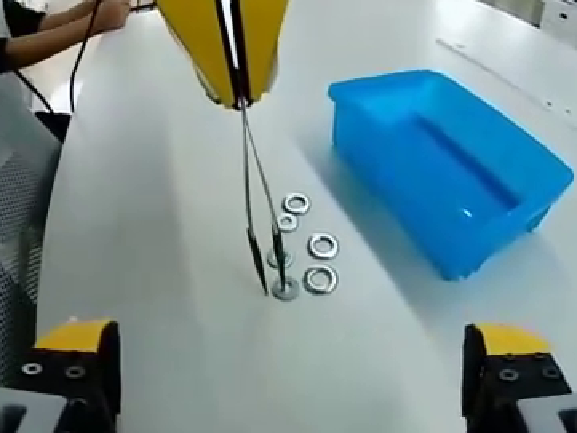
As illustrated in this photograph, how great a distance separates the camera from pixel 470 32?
549 millimetres

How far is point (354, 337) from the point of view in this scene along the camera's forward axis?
167 millimetres

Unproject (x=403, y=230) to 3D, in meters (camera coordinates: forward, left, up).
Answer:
(0.213, -0.075, -0.011)

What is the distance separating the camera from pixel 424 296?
18.1cm

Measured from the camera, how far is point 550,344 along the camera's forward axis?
14.9cm

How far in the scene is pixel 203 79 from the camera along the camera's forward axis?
10.6 cm

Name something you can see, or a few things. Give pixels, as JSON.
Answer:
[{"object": "tweezers", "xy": [256, 248]}]

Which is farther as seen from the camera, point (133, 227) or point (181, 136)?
point (181, 136)

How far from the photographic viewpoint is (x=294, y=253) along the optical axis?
20.4 centimetres

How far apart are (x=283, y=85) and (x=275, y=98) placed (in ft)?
0.107

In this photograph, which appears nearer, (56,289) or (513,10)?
(56,289)

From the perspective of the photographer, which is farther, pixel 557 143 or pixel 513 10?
pixel 513 10

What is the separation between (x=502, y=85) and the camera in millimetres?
378

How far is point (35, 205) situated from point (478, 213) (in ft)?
1.216

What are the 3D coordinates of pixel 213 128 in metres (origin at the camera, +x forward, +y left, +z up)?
(0.295, 0.069, 0.079)

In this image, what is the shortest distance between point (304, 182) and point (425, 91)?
0.492ft

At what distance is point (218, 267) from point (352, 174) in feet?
0.401

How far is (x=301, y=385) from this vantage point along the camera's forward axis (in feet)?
0.492
